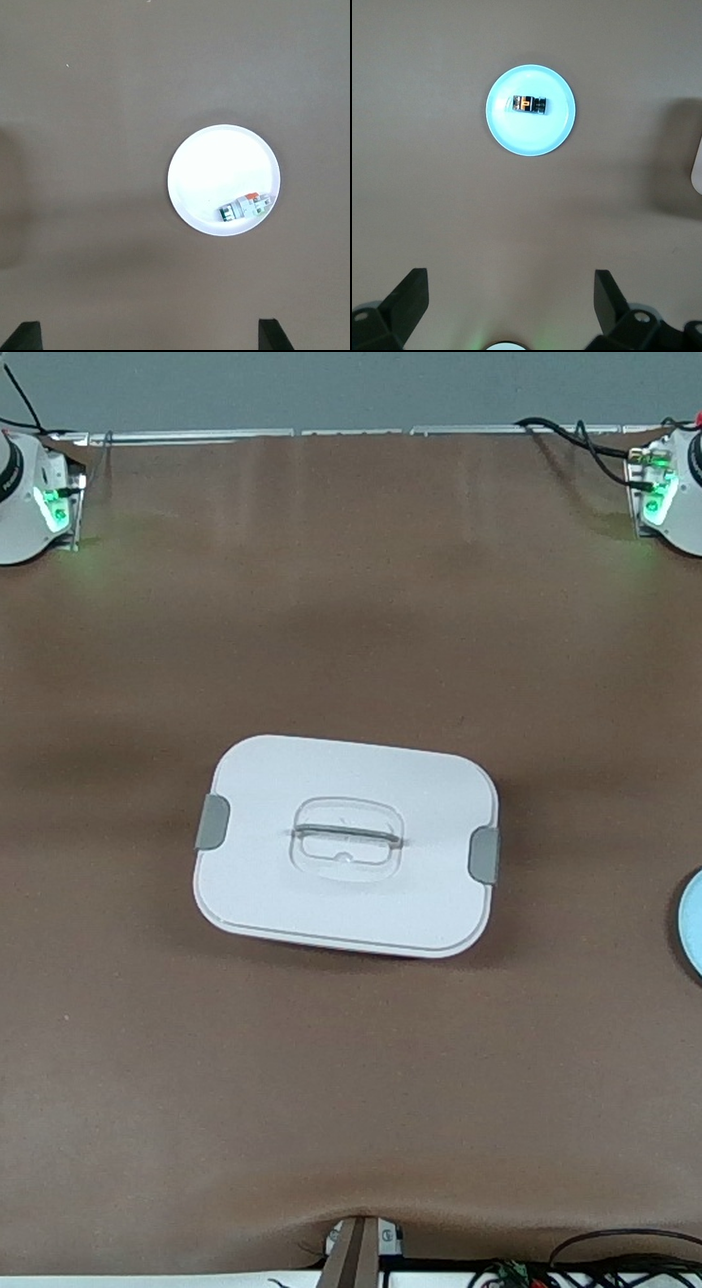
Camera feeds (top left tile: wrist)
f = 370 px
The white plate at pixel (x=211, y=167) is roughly 18.9 cm across.
